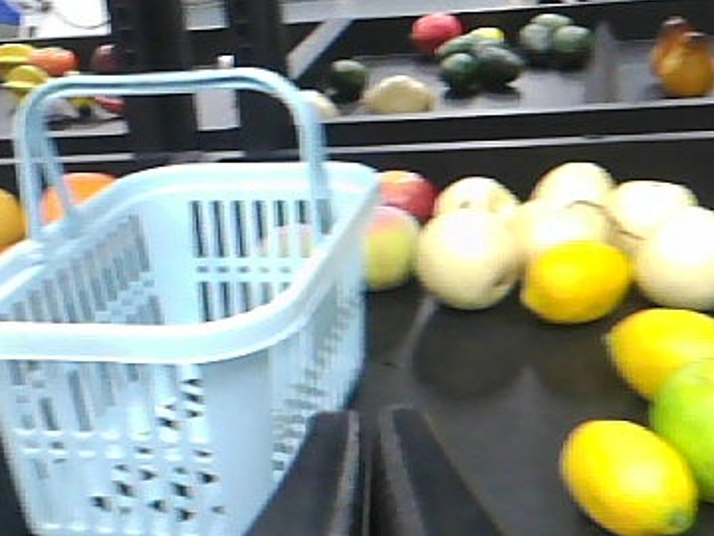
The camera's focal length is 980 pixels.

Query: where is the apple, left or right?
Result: right
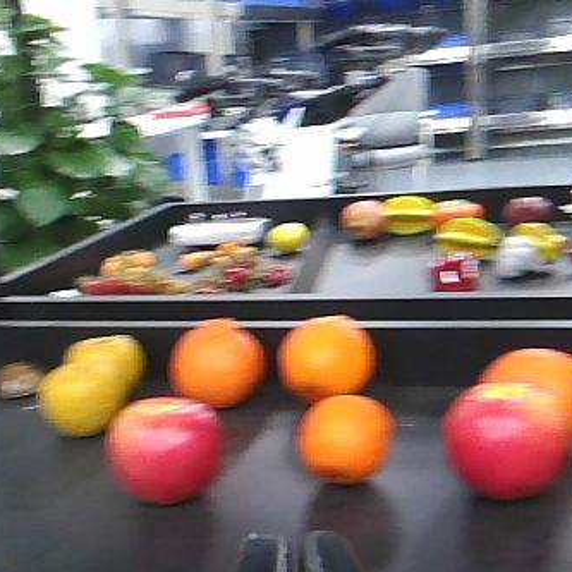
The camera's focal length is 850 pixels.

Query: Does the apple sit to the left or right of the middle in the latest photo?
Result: left
